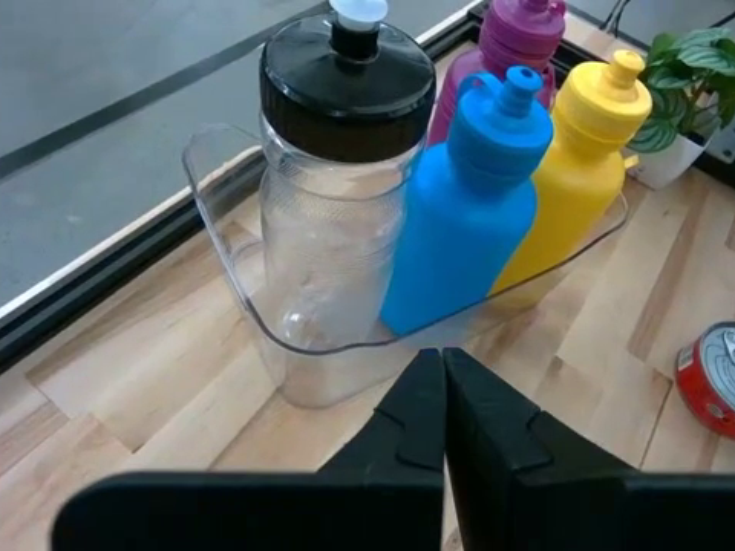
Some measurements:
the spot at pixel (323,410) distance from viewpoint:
0.321 metres
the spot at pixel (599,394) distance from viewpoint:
0.353 metres
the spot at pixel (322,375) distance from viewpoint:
0.308 metres
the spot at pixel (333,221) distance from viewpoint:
0.210 metres
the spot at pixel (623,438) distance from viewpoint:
0.336 metres
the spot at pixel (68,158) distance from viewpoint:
1.479 metres
